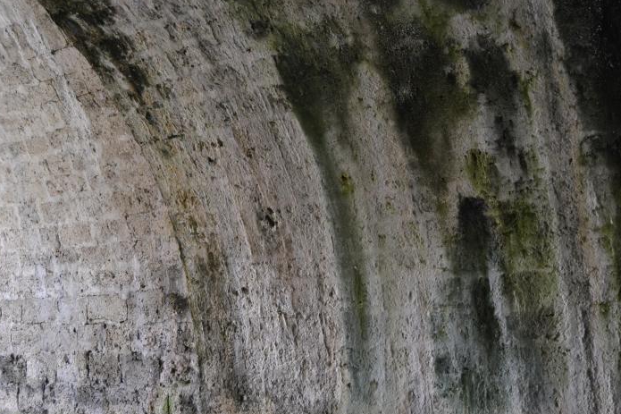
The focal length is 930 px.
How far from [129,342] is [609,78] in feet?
13.9

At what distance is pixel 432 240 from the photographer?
18.1 ft

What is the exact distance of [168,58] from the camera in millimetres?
6026

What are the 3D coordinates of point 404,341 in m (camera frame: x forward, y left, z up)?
(5.69, -0.57, -0.82)

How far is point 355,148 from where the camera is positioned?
18.5ft

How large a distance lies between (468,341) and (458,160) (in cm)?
107

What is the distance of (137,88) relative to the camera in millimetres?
6357

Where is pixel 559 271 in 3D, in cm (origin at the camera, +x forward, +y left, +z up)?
(511, -138, -36)

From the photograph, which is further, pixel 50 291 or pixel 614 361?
pixel 50 291

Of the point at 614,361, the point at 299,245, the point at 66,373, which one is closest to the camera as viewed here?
the point at 614,361

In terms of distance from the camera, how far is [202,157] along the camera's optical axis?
20.9 feet

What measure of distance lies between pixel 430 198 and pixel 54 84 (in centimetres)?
299

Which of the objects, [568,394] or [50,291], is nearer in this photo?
[568,394]

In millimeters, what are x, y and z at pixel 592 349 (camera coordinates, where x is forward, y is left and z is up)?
(5028, -1538, -774)

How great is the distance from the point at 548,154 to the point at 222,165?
7.48ft

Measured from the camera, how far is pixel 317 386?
19.8 feet

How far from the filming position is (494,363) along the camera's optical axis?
537cm

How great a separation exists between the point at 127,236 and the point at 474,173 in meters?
3.04

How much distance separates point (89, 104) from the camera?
6737 mm

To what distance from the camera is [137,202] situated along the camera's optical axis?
6.98 meters

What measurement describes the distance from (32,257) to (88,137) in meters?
1.52

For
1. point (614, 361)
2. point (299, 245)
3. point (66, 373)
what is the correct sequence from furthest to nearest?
1. point (66, 373)
2. point (299, 245)
3. point (614, 361)

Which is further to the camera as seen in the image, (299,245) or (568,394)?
(299,245)
